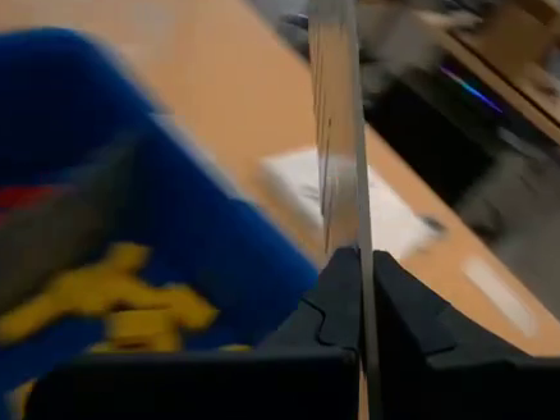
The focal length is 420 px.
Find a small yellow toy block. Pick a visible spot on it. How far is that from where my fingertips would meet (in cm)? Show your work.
Where the fingertips would meet: pixel (362, 264), depth ≈ 10.9 cm
Small yellow toy block: pixel (194, 314), depth ≈ 49.1 cm
Ahead = object depth − fingertip depth = 49.1 − 10.9 = 38.2 cm
Right of the fingertips ≈ -16.1 cm
Down from the fingertips ≈ 12.5 cm
Distance = √(ahead² + right² + down²) = √(38.2² + (-16.1)² + 12.5²) = 43.3 cm
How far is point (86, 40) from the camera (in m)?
0.46
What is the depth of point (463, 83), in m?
2.09
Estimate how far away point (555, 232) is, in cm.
270.7
